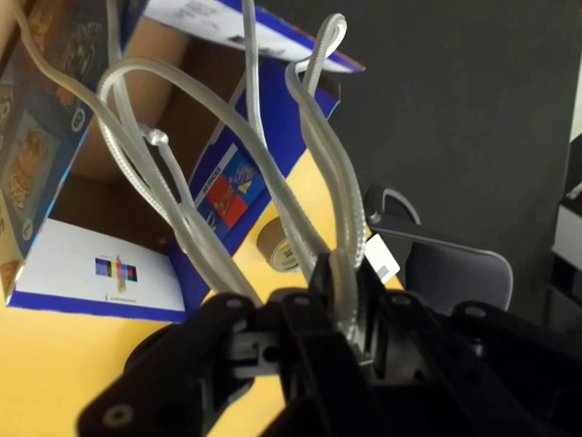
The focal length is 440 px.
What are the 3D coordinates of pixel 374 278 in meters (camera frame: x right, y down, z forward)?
(0.027, 0.019, 0.147)

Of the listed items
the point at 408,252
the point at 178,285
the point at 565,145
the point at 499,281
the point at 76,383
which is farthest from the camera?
the point at 565,145

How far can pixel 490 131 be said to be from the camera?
2.553m

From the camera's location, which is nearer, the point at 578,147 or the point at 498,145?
the point at 498,145

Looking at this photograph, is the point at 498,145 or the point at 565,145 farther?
the point at 565,145

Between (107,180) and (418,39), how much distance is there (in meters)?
1.681

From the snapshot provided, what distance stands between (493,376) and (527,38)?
257.0 cm

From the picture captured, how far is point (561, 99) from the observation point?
275.3cm

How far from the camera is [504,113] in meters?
2.521

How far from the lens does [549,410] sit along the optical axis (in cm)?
10.8

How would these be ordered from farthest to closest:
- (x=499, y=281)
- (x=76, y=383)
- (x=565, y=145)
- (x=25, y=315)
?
(x=565, y=145), (x=499, y=281), (x=76, y=383), (x=25, y=315)

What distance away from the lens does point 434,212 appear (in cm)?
278.5

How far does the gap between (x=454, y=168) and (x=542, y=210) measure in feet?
4.900

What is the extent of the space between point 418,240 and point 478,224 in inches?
99.78

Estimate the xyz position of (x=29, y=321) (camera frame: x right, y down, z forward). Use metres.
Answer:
(-0.367, 0.145, 0.599)

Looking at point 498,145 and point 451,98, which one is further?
point 498,145

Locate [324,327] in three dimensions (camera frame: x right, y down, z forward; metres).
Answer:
(0.008, 0.027, 0.111)

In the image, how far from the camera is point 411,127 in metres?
2.177

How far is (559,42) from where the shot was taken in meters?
2.397

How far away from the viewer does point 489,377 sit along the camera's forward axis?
92 millimetres

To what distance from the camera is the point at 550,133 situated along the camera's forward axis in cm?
292.4

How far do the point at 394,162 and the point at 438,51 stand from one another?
0.542m

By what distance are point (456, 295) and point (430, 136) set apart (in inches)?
53.87
